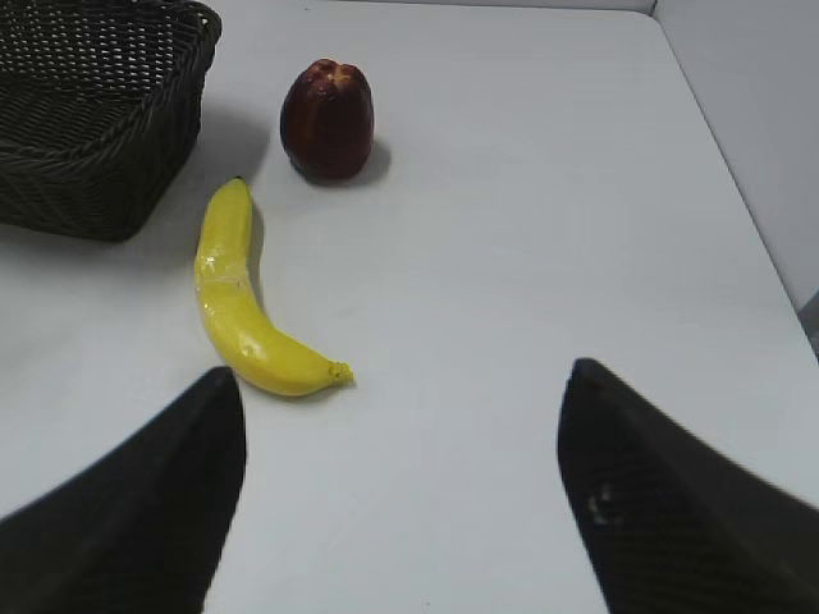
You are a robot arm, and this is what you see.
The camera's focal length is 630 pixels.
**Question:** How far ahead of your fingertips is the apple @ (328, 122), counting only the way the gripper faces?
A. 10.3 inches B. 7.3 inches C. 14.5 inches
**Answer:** C. 14.5 inches

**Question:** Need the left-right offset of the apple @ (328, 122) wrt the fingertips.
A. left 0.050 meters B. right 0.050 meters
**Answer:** A. left 0.050 meters

